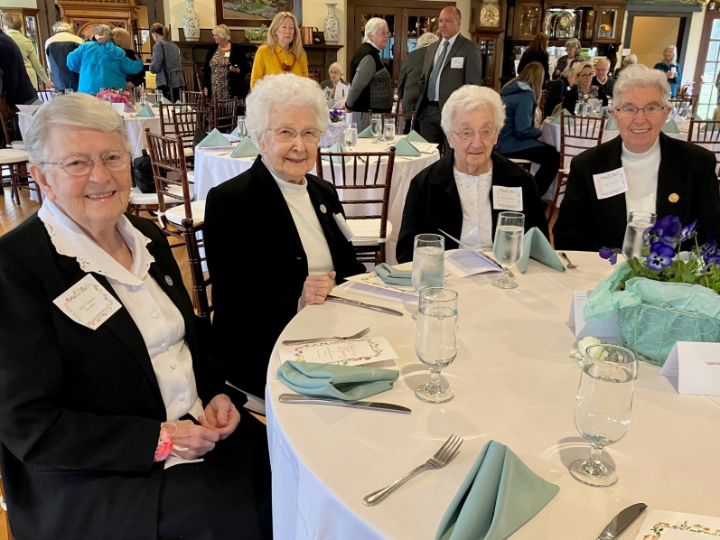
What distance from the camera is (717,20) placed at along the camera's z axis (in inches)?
497

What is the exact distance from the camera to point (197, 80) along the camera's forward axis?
37.1ft

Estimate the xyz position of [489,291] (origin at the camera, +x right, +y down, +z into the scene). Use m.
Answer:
(0.39, 0.06, 1.77)

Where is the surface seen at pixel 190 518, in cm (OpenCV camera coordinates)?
(-37, 54, 128)

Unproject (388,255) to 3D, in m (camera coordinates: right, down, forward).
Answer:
(0.20, -0.10, 4.04)

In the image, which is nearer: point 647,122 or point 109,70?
point 647,122

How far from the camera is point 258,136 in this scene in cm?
211

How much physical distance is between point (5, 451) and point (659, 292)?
4.81 feet

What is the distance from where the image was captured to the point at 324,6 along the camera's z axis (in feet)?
37.0

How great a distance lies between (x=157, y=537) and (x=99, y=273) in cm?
59

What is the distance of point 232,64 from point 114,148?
7070 mm

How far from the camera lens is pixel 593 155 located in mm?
2591

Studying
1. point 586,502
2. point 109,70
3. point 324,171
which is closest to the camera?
point 586,502

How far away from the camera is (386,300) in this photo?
5.54 ft

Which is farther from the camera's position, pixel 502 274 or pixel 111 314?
pixel 502 274

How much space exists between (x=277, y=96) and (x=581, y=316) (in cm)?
125

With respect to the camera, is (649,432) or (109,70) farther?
(109,70)

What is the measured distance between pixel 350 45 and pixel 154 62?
4265 mm

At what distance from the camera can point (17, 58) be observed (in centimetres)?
660

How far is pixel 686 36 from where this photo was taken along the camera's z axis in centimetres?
1256

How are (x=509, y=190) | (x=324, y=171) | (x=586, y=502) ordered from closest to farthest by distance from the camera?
(x=586, y=502)
(x=509, y=190)
(x=324, y=171)

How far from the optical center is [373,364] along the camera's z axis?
4.28 ft

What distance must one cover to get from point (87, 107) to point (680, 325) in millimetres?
1403
